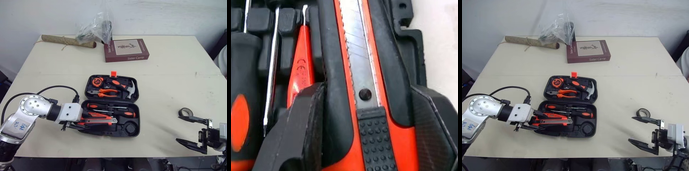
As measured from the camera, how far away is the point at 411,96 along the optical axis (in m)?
0.089

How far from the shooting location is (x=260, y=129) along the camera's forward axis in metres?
0.137

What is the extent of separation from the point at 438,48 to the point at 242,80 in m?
0.150

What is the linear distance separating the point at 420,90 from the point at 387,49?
0.027 metres

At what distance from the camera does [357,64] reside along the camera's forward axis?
0.319ft

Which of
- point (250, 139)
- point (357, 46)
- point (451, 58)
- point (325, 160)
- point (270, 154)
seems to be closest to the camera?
point (270, 154)

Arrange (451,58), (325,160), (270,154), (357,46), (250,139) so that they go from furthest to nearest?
(451,58)
(250,139)
(357,46)
(325,160)
(270,154)

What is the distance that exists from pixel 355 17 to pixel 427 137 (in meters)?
0.067

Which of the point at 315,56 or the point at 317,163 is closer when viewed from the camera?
the point at 317,163

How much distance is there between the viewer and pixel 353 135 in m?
0.083

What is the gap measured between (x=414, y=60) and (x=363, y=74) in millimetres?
58

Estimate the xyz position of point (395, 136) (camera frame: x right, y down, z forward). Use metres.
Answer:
(0.020, 0.020, 0.083)

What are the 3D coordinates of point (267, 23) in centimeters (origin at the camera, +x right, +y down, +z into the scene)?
(-5.6, -4.5, 16.0)

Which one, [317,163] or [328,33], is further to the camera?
[328,33]

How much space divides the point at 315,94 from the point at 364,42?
3.8cm

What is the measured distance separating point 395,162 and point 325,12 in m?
0.079

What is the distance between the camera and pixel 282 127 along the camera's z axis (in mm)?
65

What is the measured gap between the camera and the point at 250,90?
14.5cm

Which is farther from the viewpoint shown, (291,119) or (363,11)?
(363,11)

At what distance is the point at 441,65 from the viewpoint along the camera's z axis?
167 mm

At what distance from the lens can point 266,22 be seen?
0.161 metres

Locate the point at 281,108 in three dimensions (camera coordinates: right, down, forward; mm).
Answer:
(-43, 16, 148)

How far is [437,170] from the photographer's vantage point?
0.064 m
